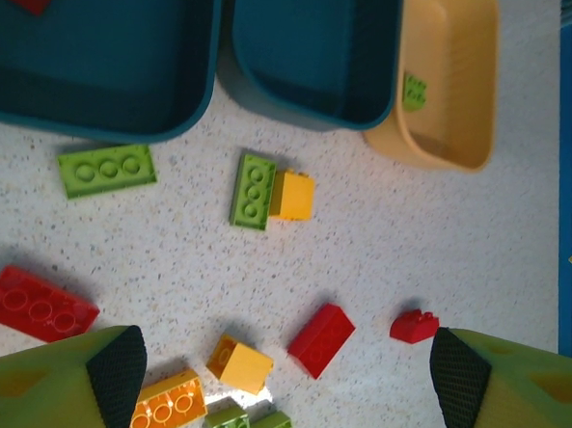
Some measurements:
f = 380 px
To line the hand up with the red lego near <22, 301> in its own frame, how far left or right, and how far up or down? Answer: left 168 mm, then down 86 mm
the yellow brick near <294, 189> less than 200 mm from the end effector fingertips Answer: no
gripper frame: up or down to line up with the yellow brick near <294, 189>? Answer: down
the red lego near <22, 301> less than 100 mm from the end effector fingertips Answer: no
